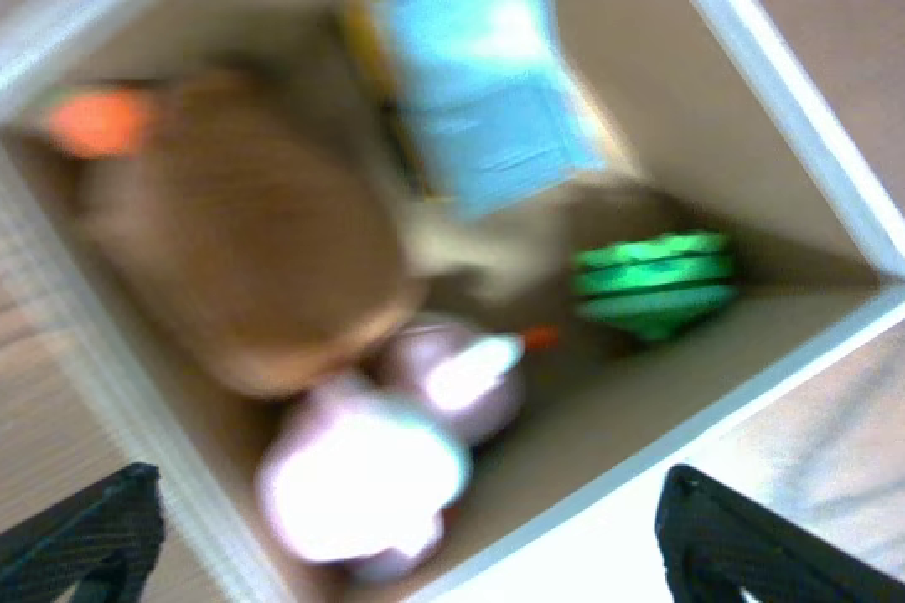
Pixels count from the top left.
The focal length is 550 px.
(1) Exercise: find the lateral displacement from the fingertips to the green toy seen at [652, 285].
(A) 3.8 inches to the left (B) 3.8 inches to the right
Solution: B
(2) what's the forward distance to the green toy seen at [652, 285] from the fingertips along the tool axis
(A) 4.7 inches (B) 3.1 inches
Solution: A
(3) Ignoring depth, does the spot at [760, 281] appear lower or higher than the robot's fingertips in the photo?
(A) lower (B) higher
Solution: B
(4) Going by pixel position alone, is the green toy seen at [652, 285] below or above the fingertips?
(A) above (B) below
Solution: A
